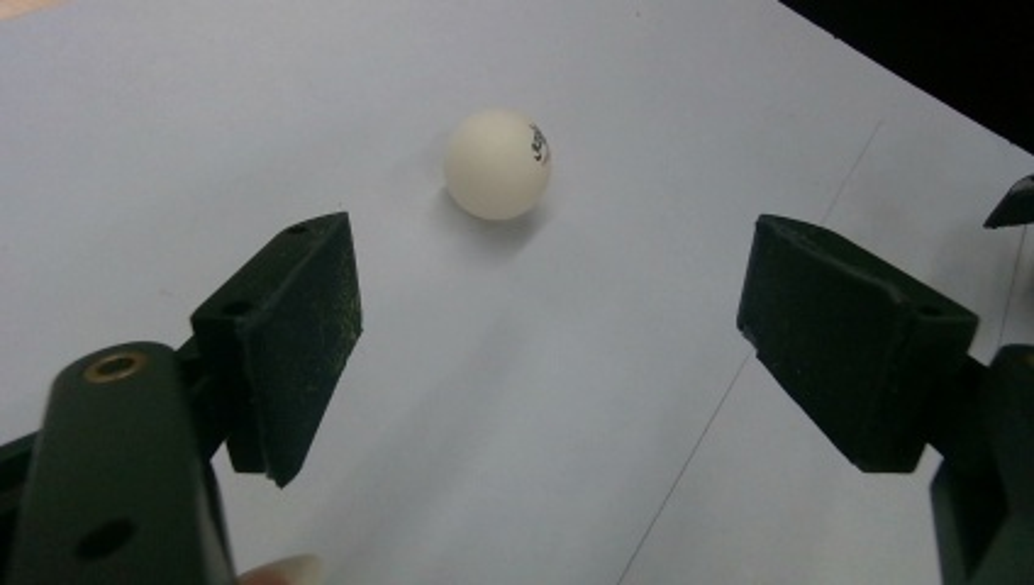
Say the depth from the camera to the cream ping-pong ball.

179 mm from the camera.

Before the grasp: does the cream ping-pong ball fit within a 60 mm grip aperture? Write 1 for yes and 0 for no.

1

